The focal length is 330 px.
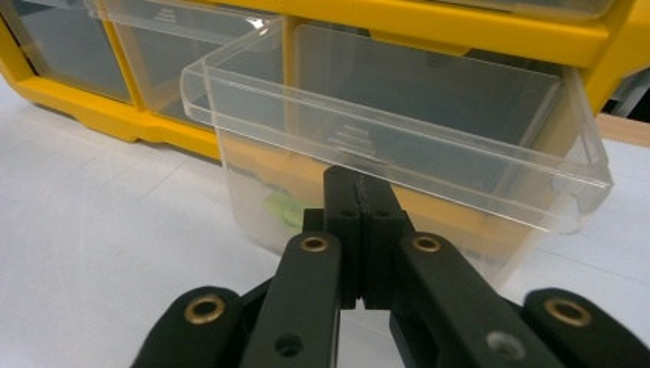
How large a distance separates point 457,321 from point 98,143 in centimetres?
27.9

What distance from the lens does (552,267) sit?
18.0 centimetres

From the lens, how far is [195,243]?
0.610 feet

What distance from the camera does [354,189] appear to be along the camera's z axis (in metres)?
0.091

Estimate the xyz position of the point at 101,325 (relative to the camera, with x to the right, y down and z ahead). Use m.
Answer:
(-0.102, 0.065, 0.151)

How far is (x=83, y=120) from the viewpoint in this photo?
0.256m

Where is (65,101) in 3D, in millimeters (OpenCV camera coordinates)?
(-196, -62, 250)

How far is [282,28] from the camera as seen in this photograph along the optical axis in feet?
0.485

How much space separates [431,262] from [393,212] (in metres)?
0.017

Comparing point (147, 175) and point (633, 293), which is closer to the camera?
point (633, 293)

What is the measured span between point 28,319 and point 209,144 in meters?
0.125

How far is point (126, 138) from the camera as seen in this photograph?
0.247 metres

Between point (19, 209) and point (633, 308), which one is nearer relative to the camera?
point (633, 308)

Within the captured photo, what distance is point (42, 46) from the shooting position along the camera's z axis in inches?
9.41

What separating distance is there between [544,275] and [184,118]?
0.769ft

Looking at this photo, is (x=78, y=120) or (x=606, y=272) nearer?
(x=606, y=272)

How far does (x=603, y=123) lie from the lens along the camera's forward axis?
1.063ft

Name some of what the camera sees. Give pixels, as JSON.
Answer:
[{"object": "clear drawer", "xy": [399, 164]}]
